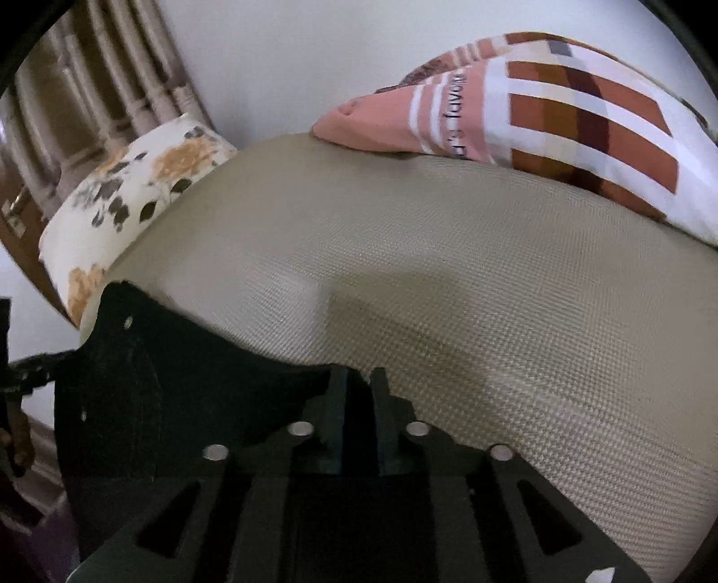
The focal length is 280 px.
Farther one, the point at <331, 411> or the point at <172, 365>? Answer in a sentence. The point at <172, 365> lies farther out.
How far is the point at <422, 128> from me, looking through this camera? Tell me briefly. About 0.219 m from the camera.
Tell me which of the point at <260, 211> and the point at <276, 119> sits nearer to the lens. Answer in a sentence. The point at <260, 211> is nearer.
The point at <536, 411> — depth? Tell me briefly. Somewhere near 0.096 m.
